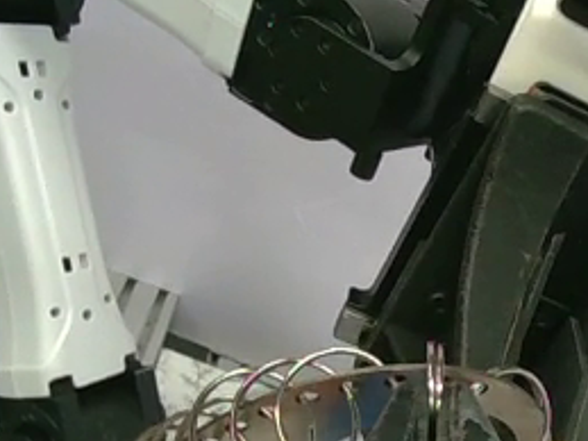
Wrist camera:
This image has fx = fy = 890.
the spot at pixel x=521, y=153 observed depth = 21 centimetres
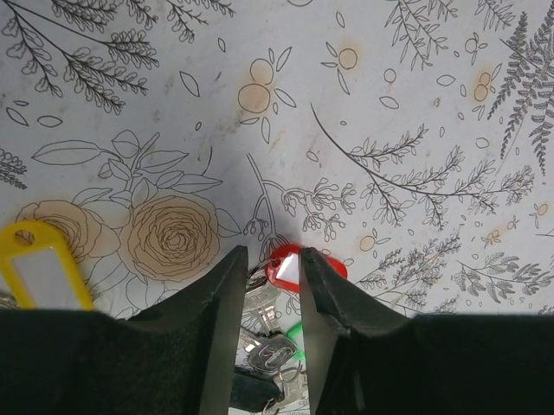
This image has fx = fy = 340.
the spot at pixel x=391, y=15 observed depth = 14 centimetres
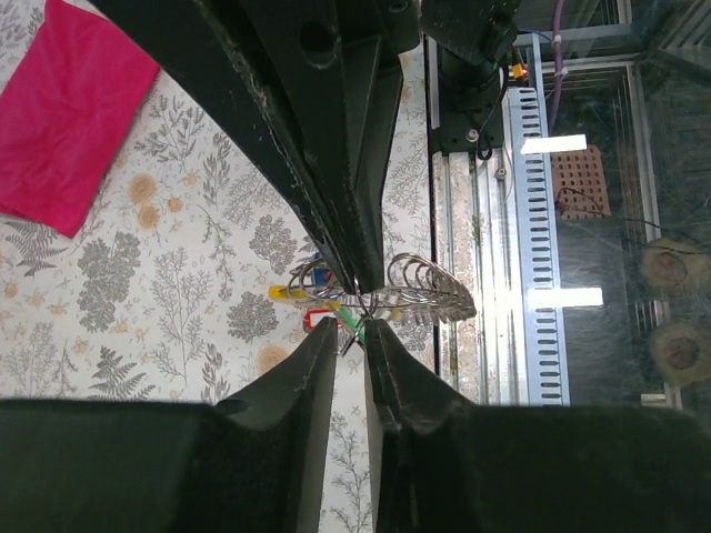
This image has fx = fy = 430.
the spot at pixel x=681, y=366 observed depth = 43 centimetres
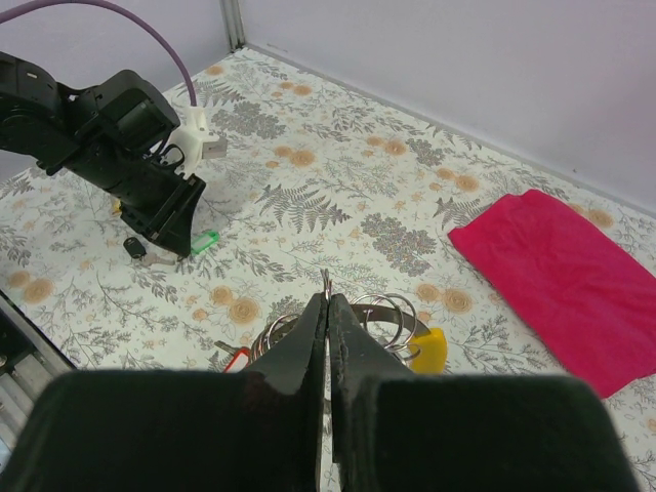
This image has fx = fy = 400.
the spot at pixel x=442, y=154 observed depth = 73 centimetres
